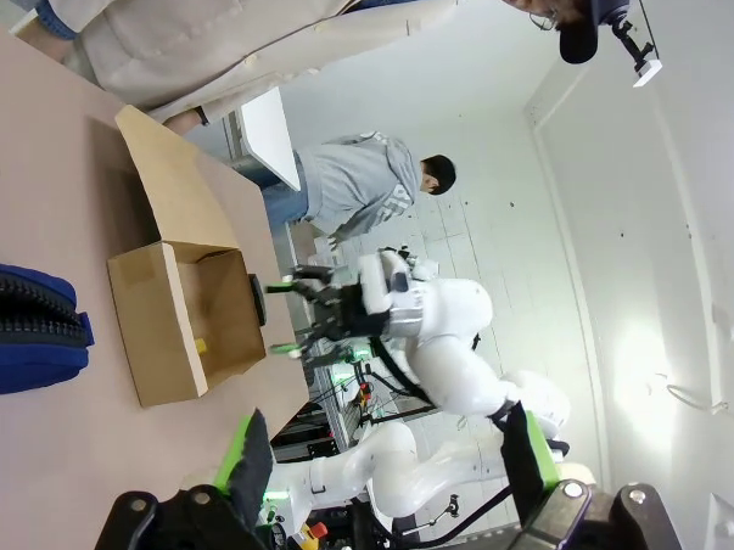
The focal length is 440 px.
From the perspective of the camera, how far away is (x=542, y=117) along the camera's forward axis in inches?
122.50

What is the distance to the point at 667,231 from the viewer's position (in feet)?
6.348

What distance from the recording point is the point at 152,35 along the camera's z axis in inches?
21.34

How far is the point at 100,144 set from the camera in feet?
1.608

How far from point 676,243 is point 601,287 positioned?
3.575 feet

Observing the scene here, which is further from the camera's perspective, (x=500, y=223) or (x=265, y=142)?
(x=500, y=223)

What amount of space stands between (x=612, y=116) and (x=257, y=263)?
2211 mm

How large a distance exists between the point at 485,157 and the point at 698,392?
2.344 meters

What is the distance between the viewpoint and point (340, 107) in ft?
8.988

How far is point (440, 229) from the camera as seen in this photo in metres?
3.409

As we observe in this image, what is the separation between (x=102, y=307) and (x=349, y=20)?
545 millimetres

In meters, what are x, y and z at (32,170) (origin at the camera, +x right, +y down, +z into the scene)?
(-0.347, -0.111, 0.356)

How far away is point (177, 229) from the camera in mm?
504

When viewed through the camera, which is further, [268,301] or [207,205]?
[268,301]

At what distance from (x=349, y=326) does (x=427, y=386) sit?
0.162 metres

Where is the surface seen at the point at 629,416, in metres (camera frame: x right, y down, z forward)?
(1.962, 1.041, 2.763)

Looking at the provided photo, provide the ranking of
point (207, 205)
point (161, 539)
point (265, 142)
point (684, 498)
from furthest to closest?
point (684, 498), point (265, 142), point (207, 205), point (161, 539)

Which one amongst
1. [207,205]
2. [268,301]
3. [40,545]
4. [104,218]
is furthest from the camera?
[268,301]

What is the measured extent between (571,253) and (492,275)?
0.698m

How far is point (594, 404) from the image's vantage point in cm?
337.2

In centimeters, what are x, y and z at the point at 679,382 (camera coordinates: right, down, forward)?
(178.9, 60.1, 202.1)

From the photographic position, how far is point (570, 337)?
132.99 inches
